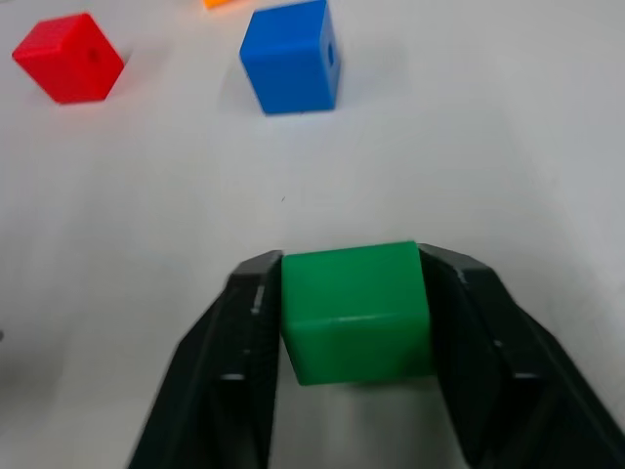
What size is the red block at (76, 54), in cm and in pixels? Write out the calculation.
Real size ≈ 4.0 cm
Edge pixels: (42, 88), (101, 31)
Size in pixels = √((101 - 42)² + (88 - 31)²) = 82 px
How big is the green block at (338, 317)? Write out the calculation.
Real size ≈ 2.9 cm
Edge pixels: (282, 324), (427, 308)
Size in pixels = √((427 - 282)² + (324 - 308)²) = 146 px
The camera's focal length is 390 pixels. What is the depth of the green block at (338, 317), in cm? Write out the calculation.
Distance from the camera = focal length × real size / size in pixels = 390 × 2.9 / 146 = 7.7 cm
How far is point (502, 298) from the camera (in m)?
0.065
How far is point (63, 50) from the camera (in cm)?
17.0
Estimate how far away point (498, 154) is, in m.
0.124
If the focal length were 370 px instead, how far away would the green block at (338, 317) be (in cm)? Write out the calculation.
Distance from the camera = focal length × real size / size in pixels = 370 × 2.9 / 146 = 7.3 cm
